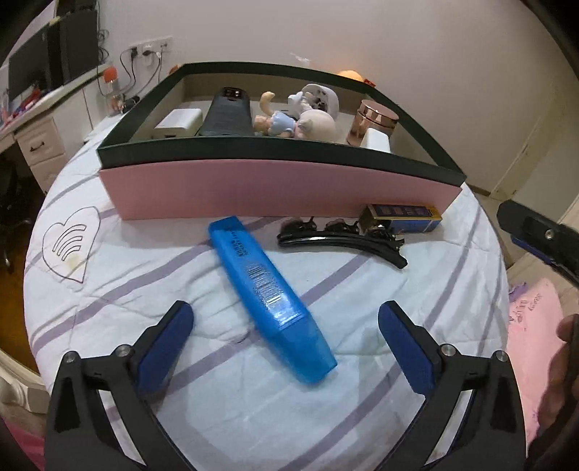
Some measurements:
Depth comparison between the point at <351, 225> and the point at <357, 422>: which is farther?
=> The point at <351, 225>.
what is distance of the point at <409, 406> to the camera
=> 3.3 inches.
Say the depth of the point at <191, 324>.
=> 3.9 inches.
